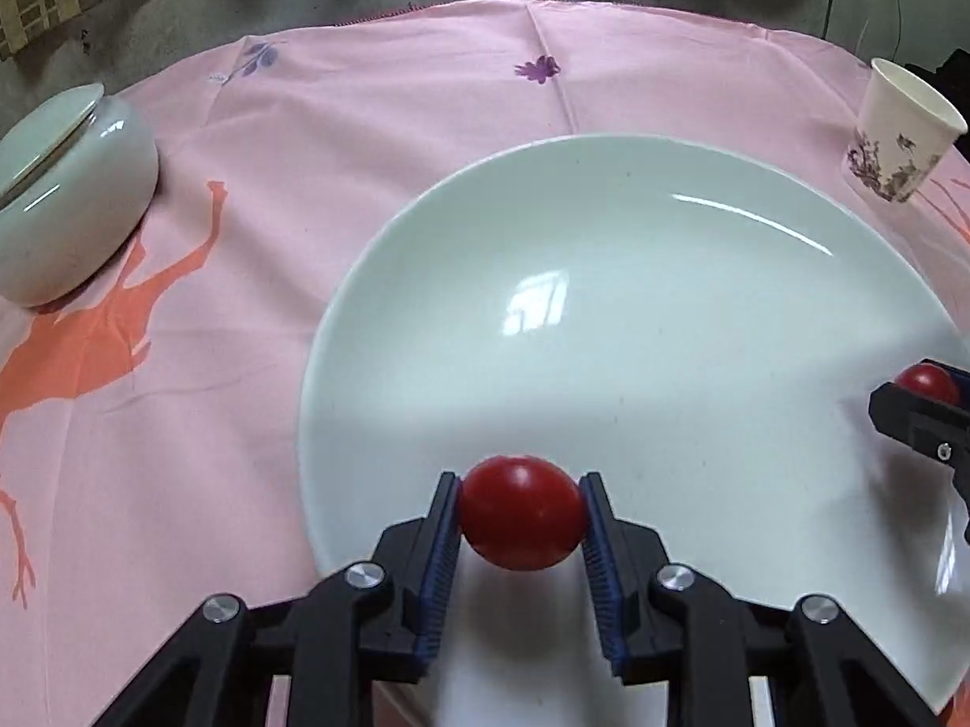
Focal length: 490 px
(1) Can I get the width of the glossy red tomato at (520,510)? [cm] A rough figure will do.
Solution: 3
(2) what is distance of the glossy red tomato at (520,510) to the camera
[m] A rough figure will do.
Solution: 0.10
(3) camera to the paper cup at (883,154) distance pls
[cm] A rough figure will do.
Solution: 21
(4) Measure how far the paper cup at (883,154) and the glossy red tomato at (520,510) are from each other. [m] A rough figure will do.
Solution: 0.29
